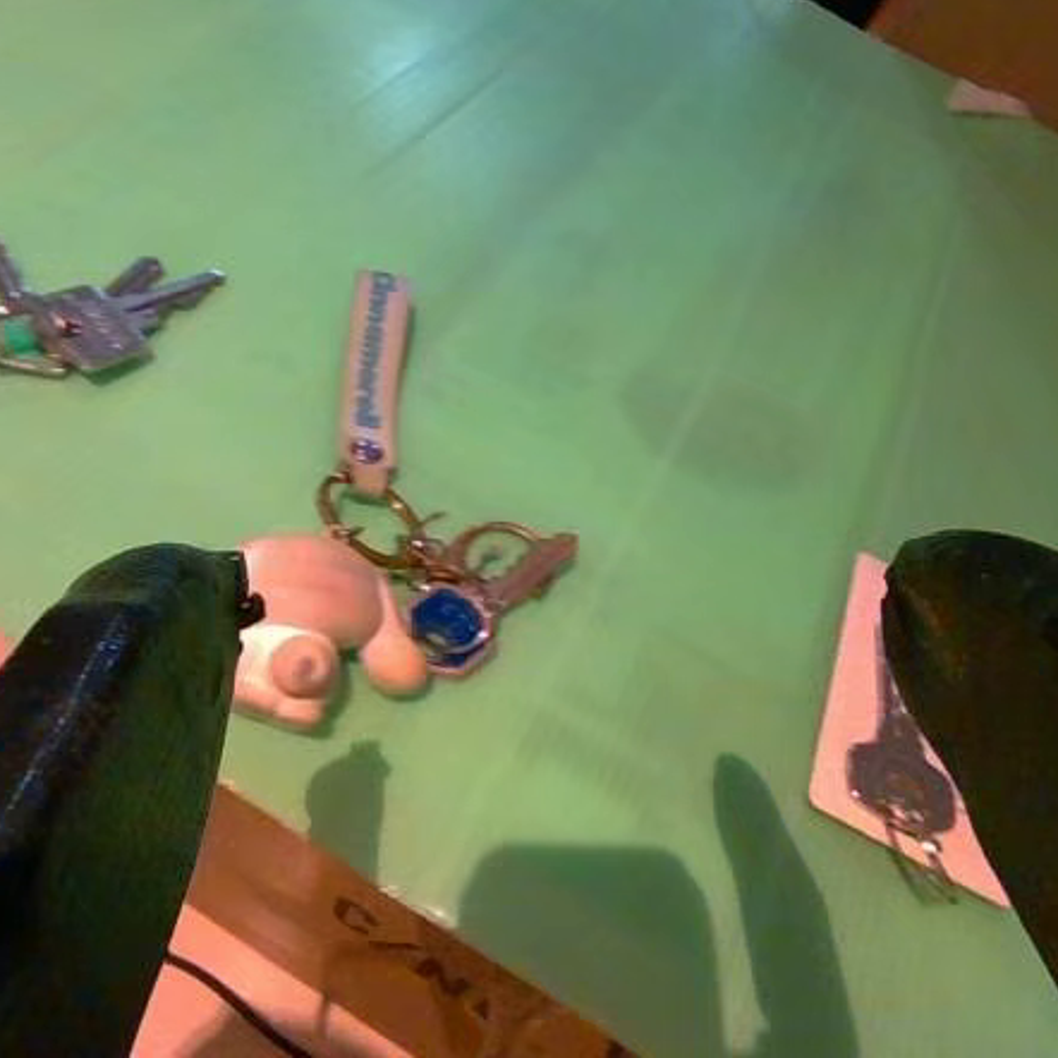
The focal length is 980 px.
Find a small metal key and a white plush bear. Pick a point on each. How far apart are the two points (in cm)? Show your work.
Small metal key: pixel (451, 621), depth ≈ 21.4 cm
White plush bear: pixel (329, 602), depth ≈ 18.8 cm
Difference across the image ≈ 2.3 cm
Depth difference = 21.4 − 18.8 = 2.6 cm
Distance = √(difference across the image² + depth difference²) = √(2.3² + 2.6²) = 3.5 cm
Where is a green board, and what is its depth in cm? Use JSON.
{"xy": [767, 317], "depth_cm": 31.5}
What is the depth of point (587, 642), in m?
0.225
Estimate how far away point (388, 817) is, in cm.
19.2
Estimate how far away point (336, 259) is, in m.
0.276
